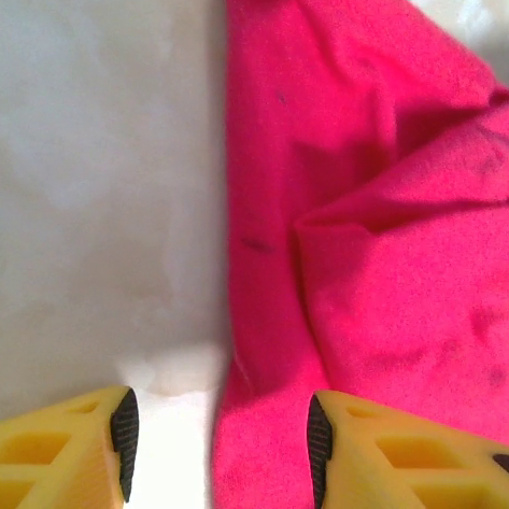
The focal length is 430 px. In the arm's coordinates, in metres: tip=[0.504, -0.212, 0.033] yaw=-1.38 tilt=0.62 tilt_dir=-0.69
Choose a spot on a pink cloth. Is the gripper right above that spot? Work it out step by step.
Pink cloth: pixel (400, 191)
Where the gripper would land: (198, 389)
Gap right in the picture ≈ 0.046 m
Gap up in the picture ≈ 0.049 m
Picture right, in the arm's axes = (cos(yaw), sin(yaw)) = (cos(-1.38), sin(-1.38)) = (0.190, -0.982)
Picture up, in the arm's axes = (-sin(yaw), cos(yaw)) = (0.982, 0.190)
Move = gap right · picture right + gap up · picture up = 0.046 · (0.190, -0.982) + 0.049 · (0.982, 0.190) = (0.057, -0.036) m
Target = tip + move = (0.504, -0.212) + (0.057, -0.036) = (0.561, -0.248) m
Distance to move = √(0.057² + (-0.036)²) = 0.067 m
Lined up (within 0.02 m)? 0.067 ≥ 0.02, so no
